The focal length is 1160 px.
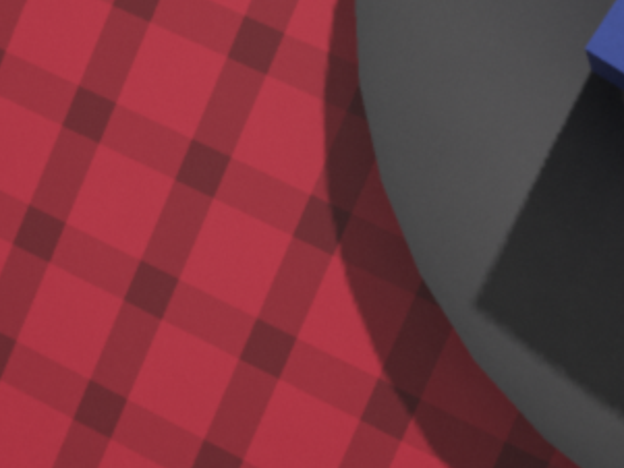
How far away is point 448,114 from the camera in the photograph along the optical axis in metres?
0.17

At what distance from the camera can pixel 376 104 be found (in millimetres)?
172

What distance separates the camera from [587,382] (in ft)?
0.55

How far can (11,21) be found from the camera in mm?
202

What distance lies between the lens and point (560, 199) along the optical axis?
170 mm
